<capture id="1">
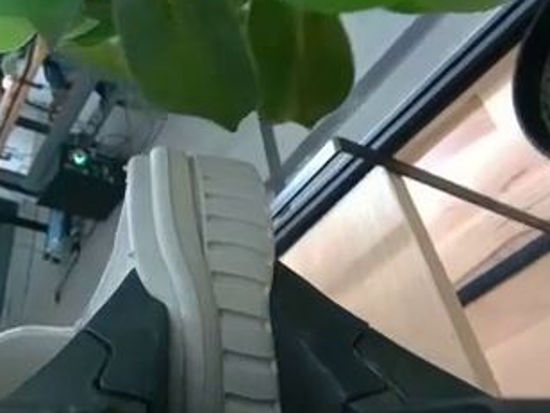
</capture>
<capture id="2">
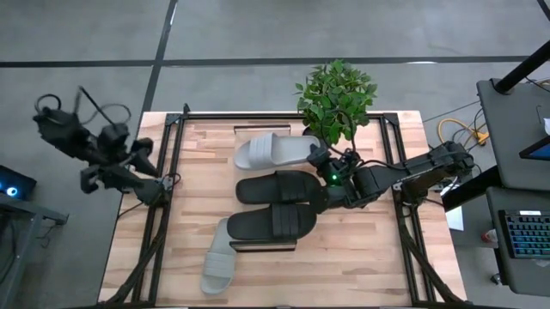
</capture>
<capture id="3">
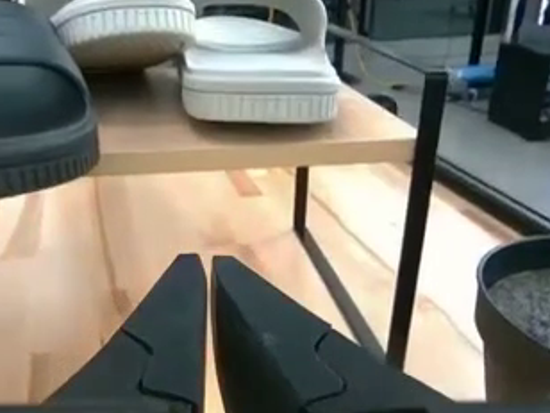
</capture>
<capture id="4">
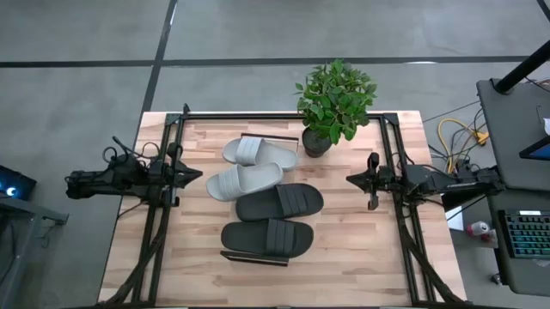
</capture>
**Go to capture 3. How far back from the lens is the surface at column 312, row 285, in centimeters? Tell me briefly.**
45.5 centimetres or so.

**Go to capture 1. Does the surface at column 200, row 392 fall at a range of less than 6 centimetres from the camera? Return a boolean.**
false

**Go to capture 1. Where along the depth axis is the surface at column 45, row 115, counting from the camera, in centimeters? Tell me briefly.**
Roughly 338.4 centimetres from the viewpoint.

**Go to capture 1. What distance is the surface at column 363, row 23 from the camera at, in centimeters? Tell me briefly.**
Around 215.9 centimetres.

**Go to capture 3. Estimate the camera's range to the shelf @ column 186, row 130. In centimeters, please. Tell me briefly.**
Looks like 30.0 centimetres.

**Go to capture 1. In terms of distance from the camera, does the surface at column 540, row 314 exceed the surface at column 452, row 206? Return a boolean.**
false

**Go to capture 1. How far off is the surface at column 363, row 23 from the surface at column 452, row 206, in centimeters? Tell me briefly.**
That's roughly 181.9 centimetres.

